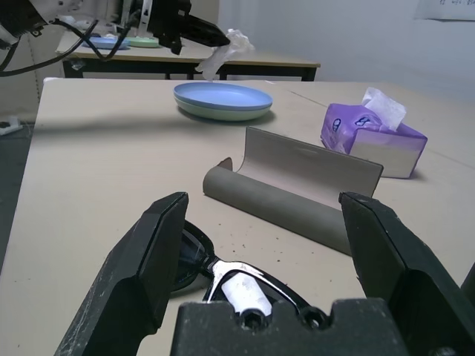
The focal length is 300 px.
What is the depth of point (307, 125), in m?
0.544
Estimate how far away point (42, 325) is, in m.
0.154
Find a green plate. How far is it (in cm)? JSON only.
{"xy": [223, 113], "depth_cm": 48.3}
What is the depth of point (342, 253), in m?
0.241
